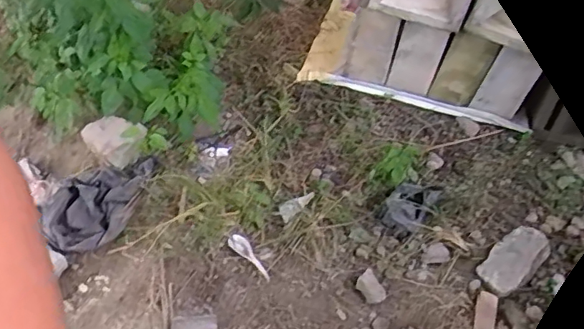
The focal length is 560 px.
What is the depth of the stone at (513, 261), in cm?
106.0
